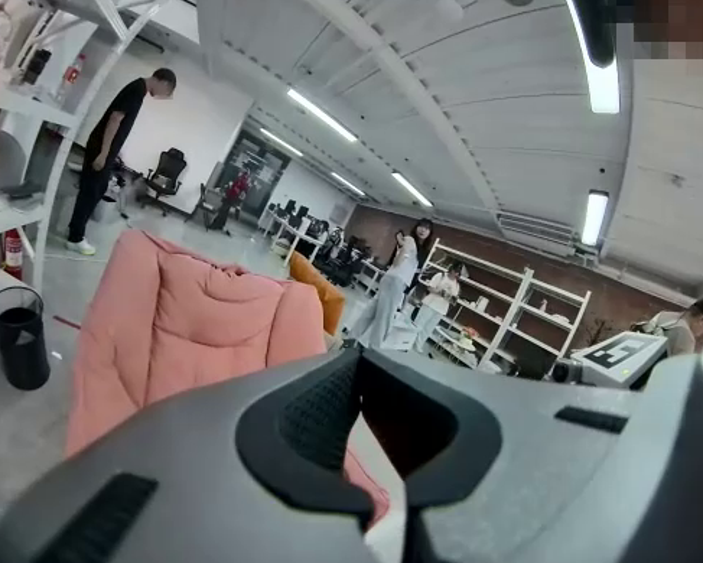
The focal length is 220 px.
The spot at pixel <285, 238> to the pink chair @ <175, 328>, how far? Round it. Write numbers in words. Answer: four hundred forty-nine centimetres
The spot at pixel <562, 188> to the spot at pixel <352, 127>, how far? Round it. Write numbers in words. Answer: three hundred forty centimetres
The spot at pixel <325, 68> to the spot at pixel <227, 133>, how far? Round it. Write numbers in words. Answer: two hundred fifty-two centimetres
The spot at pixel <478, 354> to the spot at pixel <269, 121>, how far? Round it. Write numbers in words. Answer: six hundred twenty-one centimetres
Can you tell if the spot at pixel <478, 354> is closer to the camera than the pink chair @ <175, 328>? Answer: no
